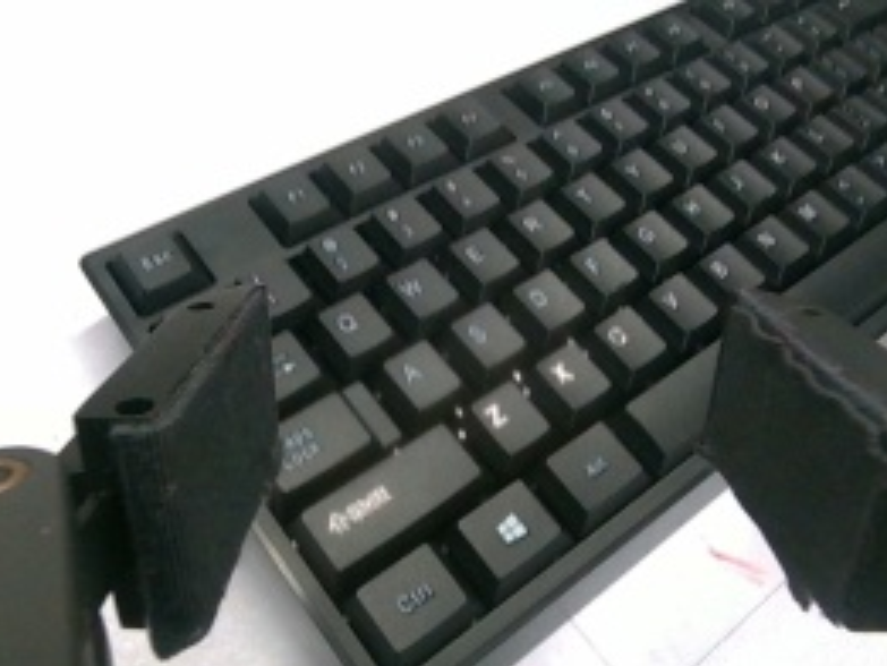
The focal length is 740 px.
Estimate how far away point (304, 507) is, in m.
0.150
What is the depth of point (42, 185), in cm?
20.4
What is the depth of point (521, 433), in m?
0.158
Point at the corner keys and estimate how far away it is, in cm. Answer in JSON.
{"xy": [419, 494], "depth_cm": 14.9}
